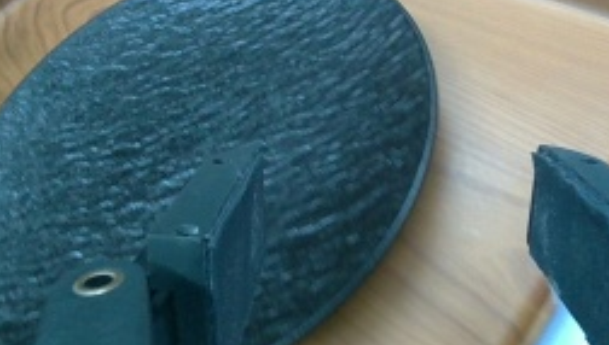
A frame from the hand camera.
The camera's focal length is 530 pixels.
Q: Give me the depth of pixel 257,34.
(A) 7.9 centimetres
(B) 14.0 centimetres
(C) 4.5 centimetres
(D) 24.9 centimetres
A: D
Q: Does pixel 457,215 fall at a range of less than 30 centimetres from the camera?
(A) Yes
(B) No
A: A
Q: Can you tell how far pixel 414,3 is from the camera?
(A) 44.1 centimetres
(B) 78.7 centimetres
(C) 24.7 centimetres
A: C
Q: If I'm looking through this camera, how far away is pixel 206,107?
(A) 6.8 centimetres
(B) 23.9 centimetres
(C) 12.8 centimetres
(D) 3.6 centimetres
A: B
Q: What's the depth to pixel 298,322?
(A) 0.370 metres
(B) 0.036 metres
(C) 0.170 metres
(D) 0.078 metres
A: C
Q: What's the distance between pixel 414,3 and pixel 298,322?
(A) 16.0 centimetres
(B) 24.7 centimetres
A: A
